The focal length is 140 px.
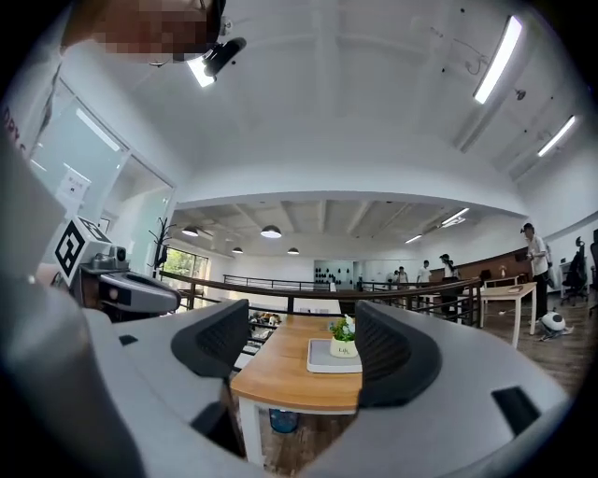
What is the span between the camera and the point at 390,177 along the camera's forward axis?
161.2 cm

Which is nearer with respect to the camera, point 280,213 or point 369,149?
point 369,149

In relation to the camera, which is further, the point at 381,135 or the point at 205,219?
the point at 205,219

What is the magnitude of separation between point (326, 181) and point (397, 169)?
41.73 inches

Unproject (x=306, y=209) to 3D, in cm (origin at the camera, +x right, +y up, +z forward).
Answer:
(29.5, 99.8, 535.5)

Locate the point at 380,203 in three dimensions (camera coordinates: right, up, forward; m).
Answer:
(2.714, 1.056, 4.294)

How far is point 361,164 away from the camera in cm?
173.2

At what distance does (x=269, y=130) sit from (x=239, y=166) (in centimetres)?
92.2

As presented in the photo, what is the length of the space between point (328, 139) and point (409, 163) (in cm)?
129.1

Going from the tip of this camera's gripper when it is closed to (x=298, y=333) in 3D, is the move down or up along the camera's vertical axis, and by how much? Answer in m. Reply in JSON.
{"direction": "down", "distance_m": 0.559}

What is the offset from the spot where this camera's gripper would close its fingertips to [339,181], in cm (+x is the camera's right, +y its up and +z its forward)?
(51.2, 73.0, 156.9)

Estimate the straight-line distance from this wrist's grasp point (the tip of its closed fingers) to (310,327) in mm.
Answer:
998

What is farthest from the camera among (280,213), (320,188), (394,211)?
(280,213)

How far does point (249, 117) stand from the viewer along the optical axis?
6.515 ft

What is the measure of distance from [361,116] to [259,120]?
5.790ft

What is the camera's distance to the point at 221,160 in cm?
218.5

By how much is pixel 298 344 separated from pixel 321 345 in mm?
123

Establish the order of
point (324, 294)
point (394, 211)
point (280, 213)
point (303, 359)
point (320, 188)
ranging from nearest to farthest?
point (303, 359) < point (324, 294) < point (320, 188) < point (394, 211) < point (280, 213)

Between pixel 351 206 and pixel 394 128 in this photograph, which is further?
pixel 351 206

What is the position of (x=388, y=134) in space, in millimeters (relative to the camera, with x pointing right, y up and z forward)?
(1486, 1686, 1847)

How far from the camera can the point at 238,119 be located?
1.987 m

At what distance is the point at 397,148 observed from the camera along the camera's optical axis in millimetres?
1758

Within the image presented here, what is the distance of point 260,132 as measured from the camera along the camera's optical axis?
87.35 inches

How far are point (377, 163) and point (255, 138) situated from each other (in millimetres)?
2066

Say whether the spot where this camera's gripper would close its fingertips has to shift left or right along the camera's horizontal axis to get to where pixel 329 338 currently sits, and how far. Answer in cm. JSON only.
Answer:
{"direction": "right", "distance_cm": 18.3}

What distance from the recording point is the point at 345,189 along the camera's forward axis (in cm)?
162.8

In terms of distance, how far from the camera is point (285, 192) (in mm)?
1734
